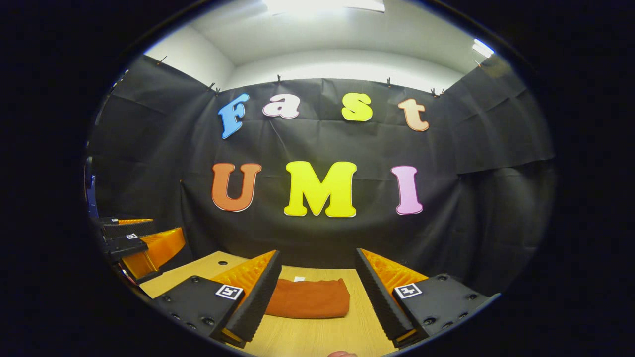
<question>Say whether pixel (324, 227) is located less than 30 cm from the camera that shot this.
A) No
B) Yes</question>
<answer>A</answer>
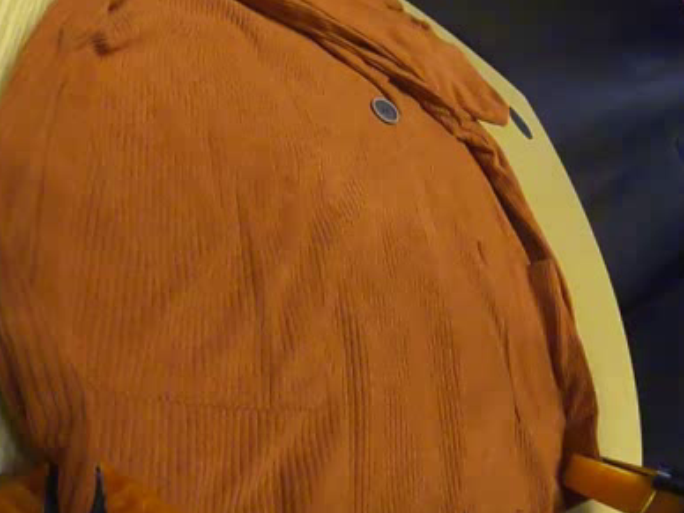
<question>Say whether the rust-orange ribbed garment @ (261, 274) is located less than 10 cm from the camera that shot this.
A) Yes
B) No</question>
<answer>B</answer>
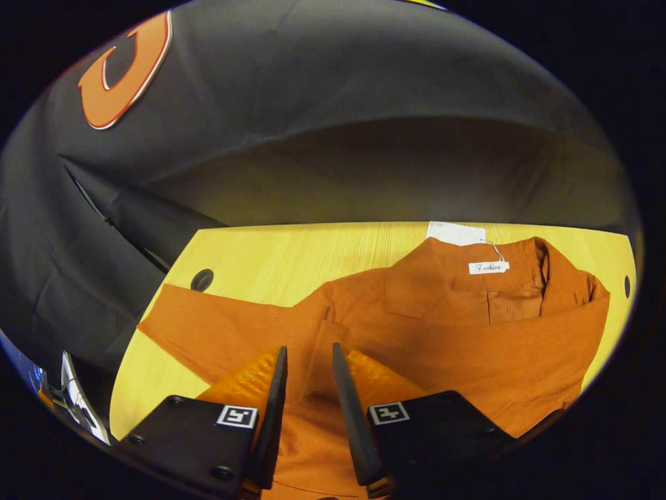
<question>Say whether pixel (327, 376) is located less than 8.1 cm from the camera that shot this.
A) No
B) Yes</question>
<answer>A</answer>
